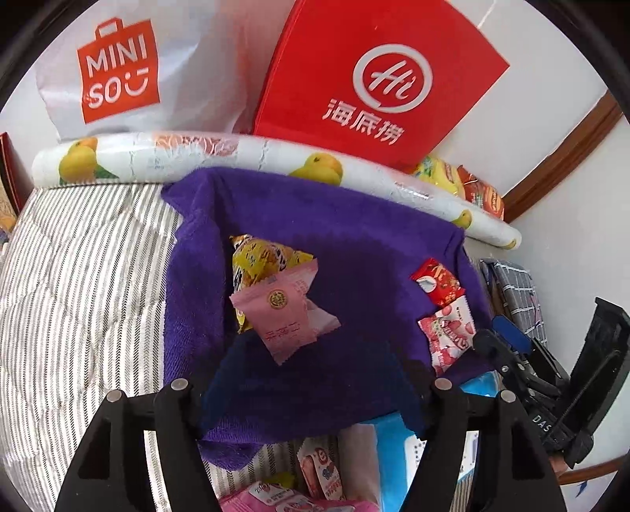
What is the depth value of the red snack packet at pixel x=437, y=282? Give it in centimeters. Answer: Approx. 24.8 cm
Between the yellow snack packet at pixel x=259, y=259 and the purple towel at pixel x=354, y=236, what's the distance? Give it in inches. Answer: Approx. 5.7 in
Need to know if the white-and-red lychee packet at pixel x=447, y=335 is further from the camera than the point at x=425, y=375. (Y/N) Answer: Y
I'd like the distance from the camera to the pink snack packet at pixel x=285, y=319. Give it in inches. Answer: Approx. 5.3 in
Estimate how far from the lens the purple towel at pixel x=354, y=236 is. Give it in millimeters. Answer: Approx. 255 mm
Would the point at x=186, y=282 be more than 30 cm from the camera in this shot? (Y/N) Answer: N
